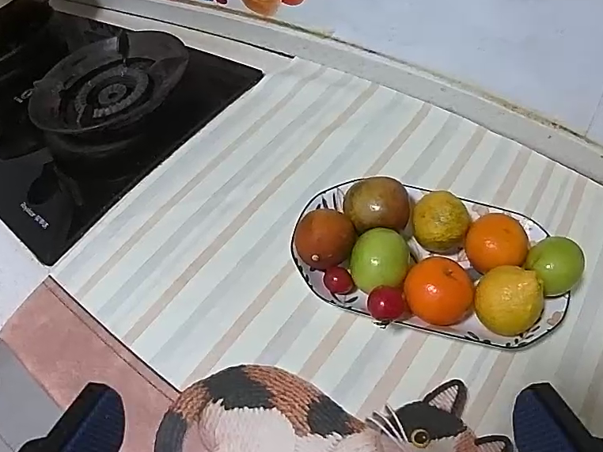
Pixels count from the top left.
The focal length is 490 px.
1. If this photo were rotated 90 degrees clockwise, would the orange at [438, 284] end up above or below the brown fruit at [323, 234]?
below
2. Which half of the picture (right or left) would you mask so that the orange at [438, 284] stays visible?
left
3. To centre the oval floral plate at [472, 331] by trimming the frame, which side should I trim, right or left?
left
